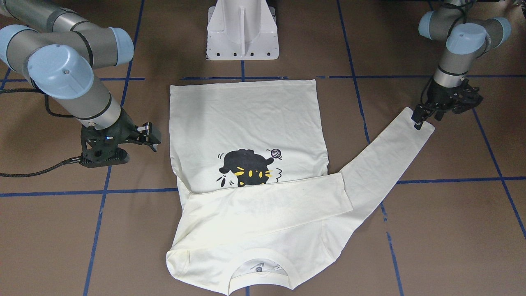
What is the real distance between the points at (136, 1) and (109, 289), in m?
1.03
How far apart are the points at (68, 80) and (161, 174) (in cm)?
45.9
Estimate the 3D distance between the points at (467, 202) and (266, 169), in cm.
60.9
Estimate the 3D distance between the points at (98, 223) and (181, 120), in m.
0.38
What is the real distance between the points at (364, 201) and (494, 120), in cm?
57.6
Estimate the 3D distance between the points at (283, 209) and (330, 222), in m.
0.13
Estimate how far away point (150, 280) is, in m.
0.72
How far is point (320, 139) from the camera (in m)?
0.91
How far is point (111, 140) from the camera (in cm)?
55.4
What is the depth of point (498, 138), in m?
0.95
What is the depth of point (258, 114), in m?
0.94
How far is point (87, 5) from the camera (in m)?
1.12
